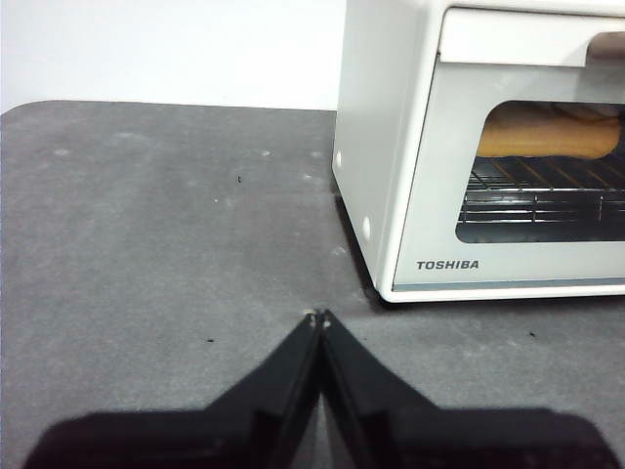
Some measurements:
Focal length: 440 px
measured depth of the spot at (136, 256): 35.7 centimeters.
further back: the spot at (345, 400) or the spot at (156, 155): The spot at (156, 155).
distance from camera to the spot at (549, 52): 21.4 centimeters.
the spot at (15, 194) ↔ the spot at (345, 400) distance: 46.2 centimeters.
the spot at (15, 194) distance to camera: 42.9 centimeters.
